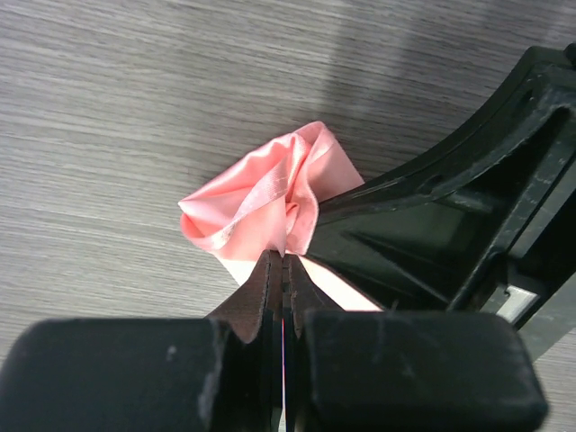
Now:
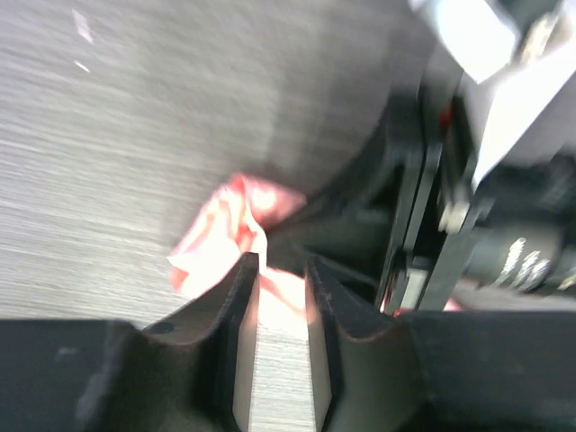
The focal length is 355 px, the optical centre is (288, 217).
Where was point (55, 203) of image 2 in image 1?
out of view
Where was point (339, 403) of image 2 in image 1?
on the gripper
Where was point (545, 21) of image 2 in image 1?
out of view
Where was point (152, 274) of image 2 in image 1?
[115, 268]
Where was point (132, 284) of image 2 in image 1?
[94, 280]
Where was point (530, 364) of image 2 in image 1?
on the gripper
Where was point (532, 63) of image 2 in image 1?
out of view
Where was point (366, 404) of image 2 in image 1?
on the gripper
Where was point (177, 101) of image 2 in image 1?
[113, 57]
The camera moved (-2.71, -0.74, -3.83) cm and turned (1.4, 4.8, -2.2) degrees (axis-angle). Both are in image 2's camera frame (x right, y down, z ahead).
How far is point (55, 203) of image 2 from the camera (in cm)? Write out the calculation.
In image 1: out of view, so can't triangulate
Estimated depth ≈ 19.9 cm
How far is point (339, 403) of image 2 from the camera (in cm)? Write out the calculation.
In image 1: it moves with the camera, so can't triangulate
Estimated depth ≈ 6.1 cm
